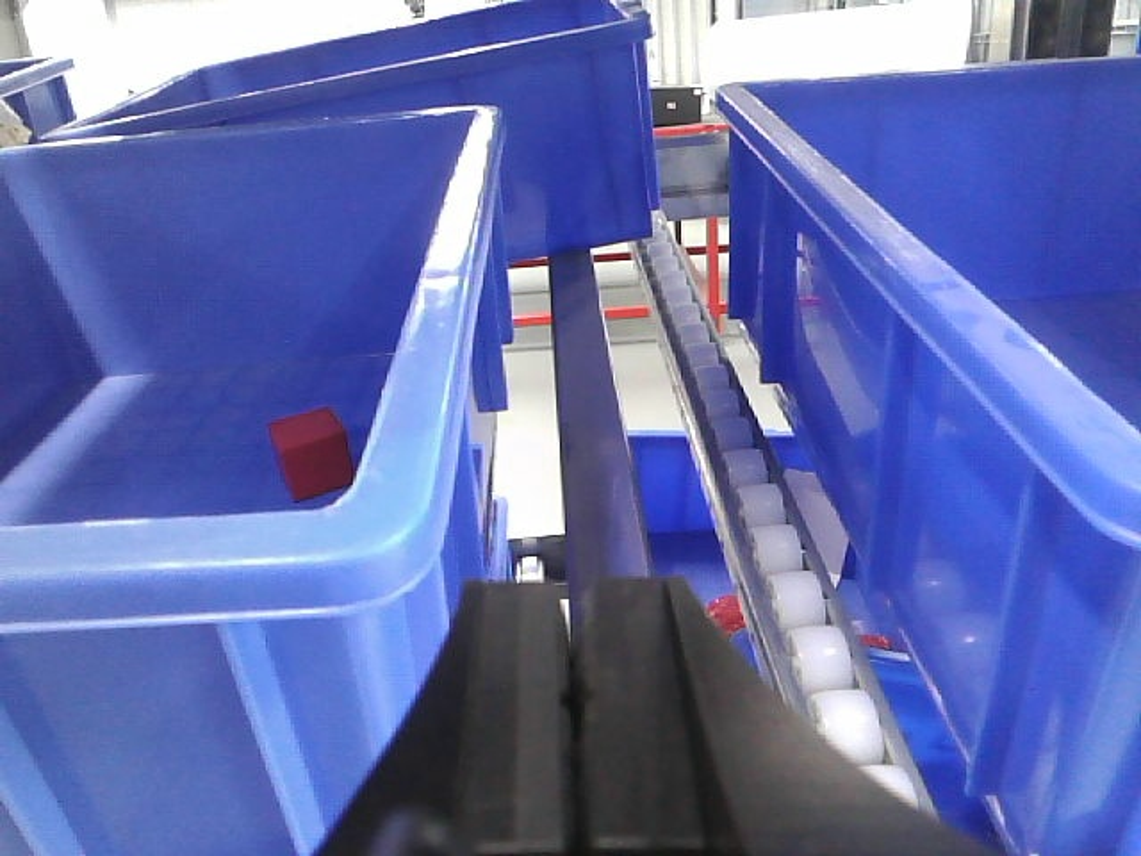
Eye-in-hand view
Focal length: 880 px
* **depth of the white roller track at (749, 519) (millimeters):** 462
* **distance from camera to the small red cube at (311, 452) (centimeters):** 49
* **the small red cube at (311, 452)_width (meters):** 0.04
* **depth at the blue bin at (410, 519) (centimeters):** 18
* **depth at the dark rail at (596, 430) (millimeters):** 496
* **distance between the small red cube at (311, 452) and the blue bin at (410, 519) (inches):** 13
